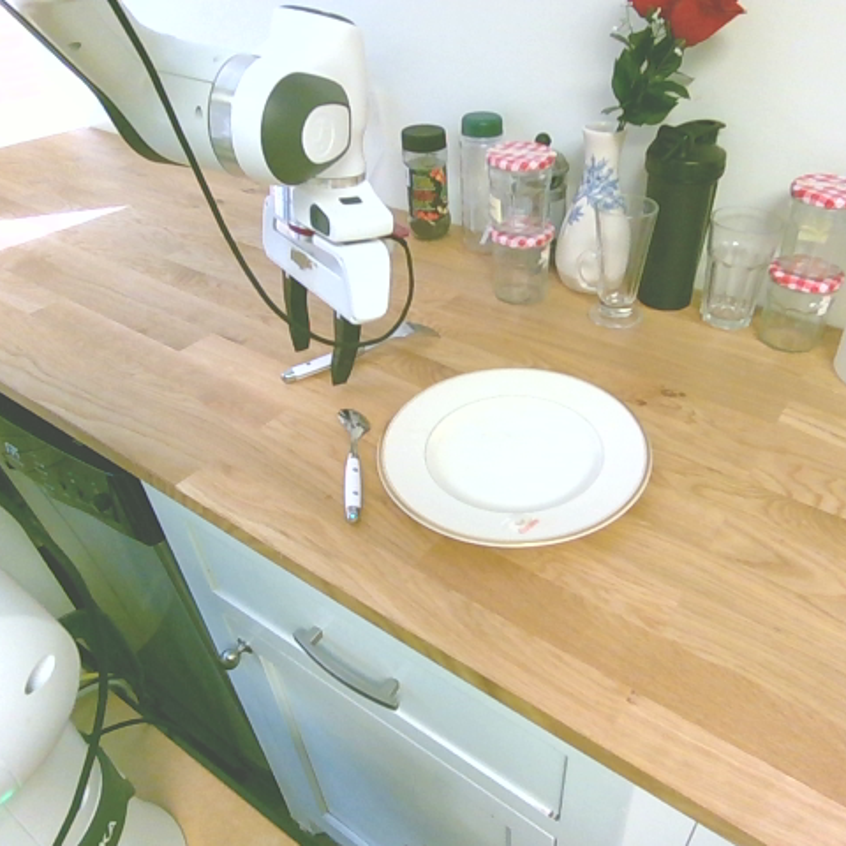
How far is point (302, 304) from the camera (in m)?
0.78
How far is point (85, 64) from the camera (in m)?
0.49
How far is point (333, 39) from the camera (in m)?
0.57
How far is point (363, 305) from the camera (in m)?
0.66
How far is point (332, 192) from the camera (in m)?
0.64
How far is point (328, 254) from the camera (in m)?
0.67
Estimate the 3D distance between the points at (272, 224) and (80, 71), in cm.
25.3
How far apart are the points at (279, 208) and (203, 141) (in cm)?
12.1
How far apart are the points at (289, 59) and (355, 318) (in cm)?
22.1
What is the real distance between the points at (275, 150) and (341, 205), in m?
0.11
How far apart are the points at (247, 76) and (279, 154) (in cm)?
5.7
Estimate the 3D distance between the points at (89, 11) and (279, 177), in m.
0.15
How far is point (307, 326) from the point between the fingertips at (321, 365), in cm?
5.0
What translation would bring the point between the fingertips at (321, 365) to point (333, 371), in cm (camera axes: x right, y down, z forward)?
2.4, 0.9, -4.4
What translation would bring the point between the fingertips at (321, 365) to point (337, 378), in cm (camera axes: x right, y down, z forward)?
2.7, 1.6, -4.0
